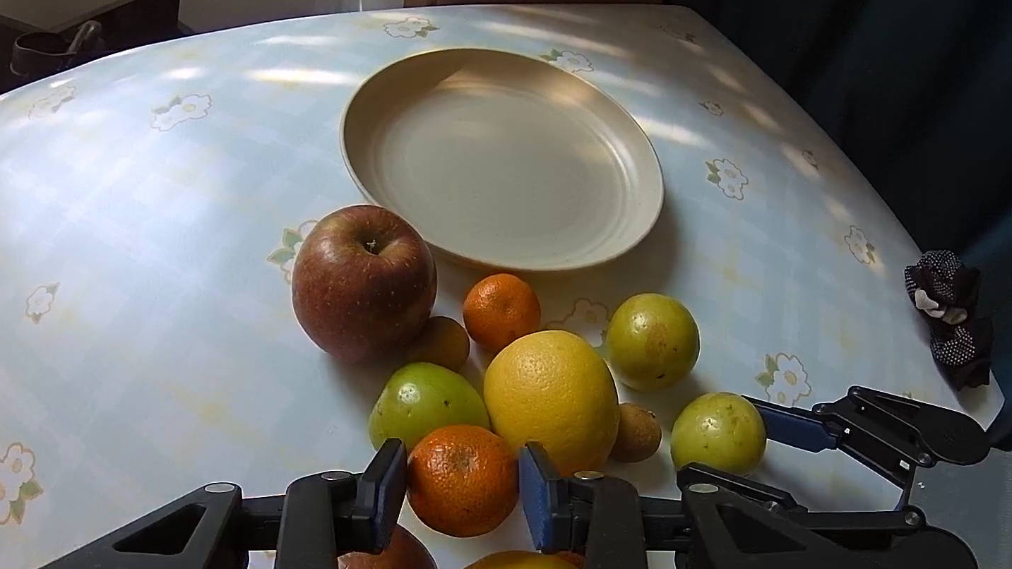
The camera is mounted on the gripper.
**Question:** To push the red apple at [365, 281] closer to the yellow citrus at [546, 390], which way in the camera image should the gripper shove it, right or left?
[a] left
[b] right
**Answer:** b

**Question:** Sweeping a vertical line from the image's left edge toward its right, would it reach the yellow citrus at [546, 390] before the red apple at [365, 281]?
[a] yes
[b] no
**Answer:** b

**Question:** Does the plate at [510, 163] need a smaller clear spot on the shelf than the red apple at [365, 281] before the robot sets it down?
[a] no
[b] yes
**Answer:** a

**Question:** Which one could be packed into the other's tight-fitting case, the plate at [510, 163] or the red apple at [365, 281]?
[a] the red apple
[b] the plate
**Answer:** a

